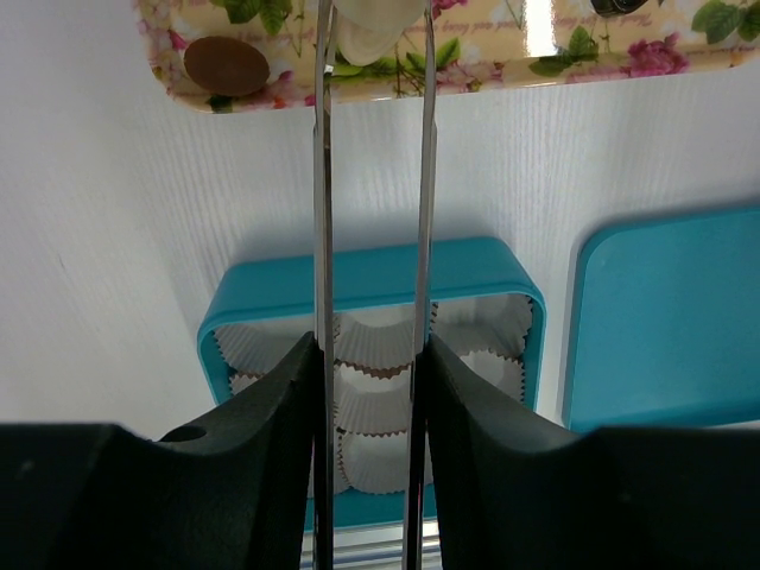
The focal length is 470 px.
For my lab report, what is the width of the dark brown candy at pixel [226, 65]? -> My estimate is 2.4 centimetres.
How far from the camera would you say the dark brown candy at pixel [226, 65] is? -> It's about 20.5 centimetres away.
